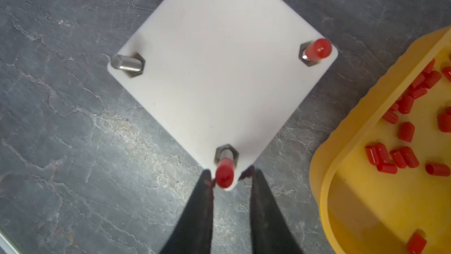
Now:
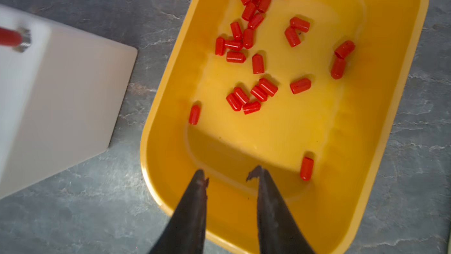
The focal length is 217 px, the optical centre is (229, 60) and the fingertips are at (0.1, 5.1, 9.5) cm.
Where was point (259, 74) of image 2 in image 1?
[403, 141]
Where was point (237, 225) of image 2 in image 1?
out of view
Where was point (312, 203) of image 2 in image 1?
out of view
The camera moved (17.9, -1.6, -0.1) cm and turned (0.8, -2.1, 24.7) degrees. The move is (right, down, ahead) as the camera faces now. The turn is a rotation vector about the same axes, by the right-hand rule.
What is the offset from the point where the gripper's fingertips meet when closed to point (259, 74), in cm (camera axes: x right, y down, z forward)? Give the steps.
Same point in image 1: (403, 141)
Lens distortion: small
Corrected for the turn = (403, 141) rotated by (-0.8, 2.1, -24.7) degrees = (436, 62)
Disparity in x = 436 - 259 = 177 px
Pixels from centre = 436 - 229 = 207 px
Depth = (focal length * move right - pixels from centre * move ahead) / disparity = (217 * 17.9 - 207 * (-0.1)) / 177 = (3884.3 - (-20.7)) / 177 = 3905 / 177 = 22.1 cm
Right of the camera = (x - centre x) * depth / focal length = (259 - 229) * 22.1 / 217 = 3.1 cm
Down from the camera = (y - centre y) * depth / focal length = (74 - 60) * 22.1 / 217 = 1.4 cm
Offset = (right, down, depth) - fingertips = (3.1, 1.4, 22.1) - (0.1, 5.1, 9.5) = (3.0, -3.7, 12.6) cm
Would closing now pinch that exact spot? no
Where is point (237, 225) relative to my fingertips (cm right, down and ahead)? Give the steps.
Same point in image 1: out of view, so can't triangulate
Estimated depth ≈ 18.2 cm
Right of the camera ≈ 0.7 cm
Down from the camera ≈ 12.9 cm
Offset = (right, down, depth) - fingertips = (0.7, 12.9, 18.2) - (0.1, 5.1, 9.5) = (0.6, 7.8, 8.7) cm
Would closing now pinch that exact spot? no
